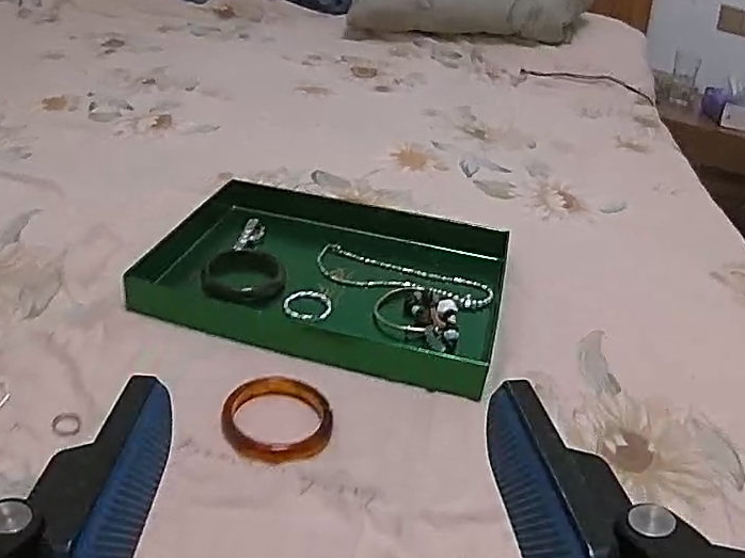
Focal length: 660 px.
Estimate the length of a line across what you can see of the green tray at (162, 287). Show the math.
Real size ≈ 31.6 cm
Opposite edges: (153, 247), (498, 316)
Size in pixels = √((498 − 153)² + (316 − 247)²) = 352 px
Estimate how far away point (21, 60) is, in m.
1.230
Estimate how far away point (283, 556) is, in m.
0.340
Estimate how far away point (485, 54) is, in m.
1.394
